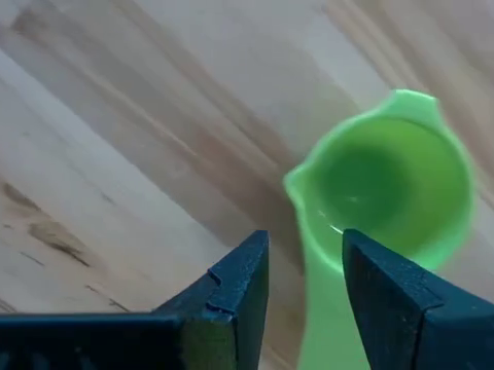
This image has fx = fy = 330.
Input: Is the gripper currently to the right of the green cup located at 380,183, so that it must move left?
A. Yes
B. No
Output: B
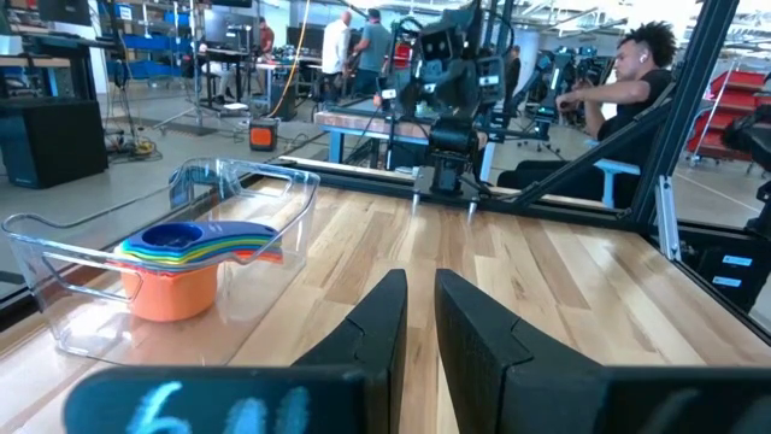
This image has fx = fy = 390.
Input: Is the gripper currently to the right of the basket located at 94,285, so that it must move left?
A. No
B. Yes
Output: B
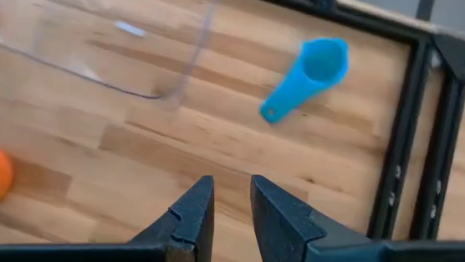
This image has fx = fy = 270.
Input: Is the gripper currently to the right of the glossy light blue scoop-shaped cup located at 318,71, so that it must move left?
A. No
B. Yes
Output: A
